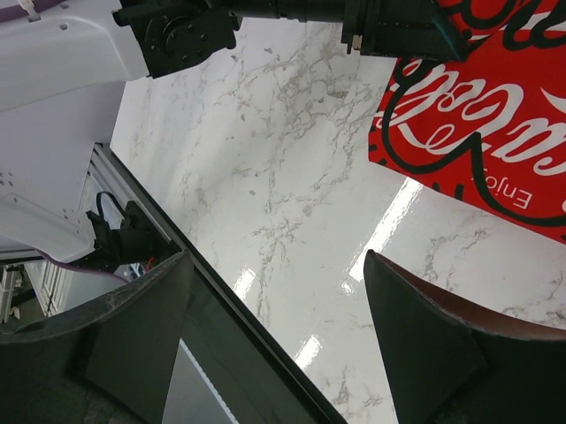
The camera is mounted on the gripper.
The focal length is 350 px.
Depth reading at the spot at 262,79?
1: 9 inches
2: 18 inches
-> 2
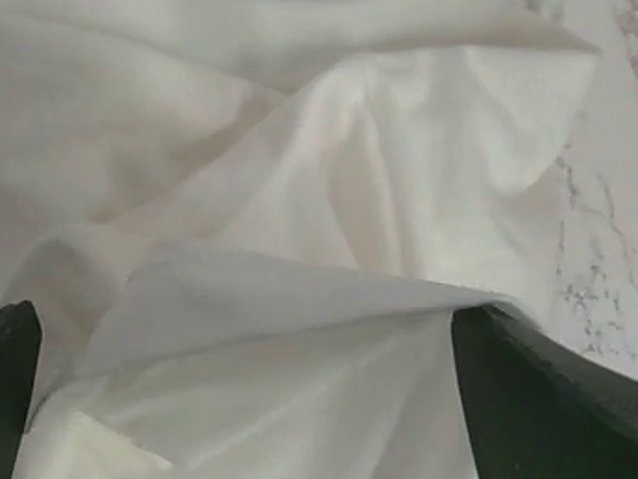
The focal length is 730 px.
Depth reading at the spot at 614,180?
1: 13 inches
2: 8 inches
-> 1
